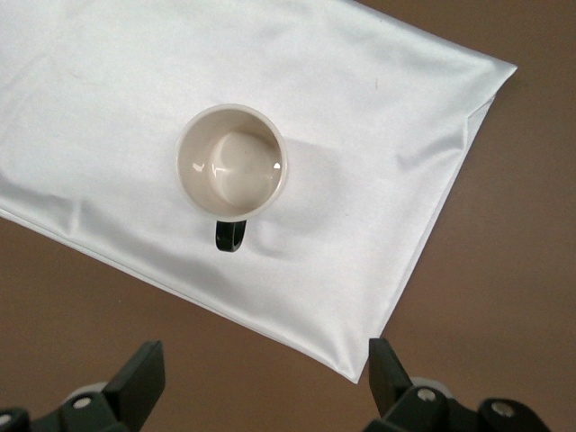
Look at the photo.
[INFO] viewer distance to the empty mug seen at (232, 163): 36.6 cm
[INFO] the surface at (260, 307) depth from viewpoint: 36.6 cm
[INFO] range to the surface at (186, 157): 30.9 cm
